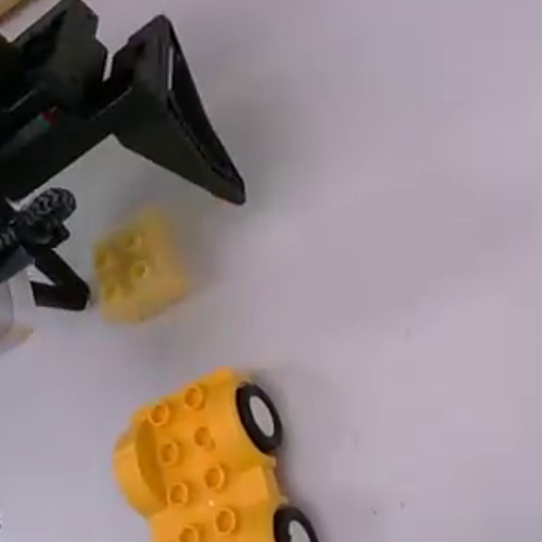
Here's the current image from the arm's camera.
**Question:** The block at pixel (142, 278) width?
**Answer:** 38 millimeters

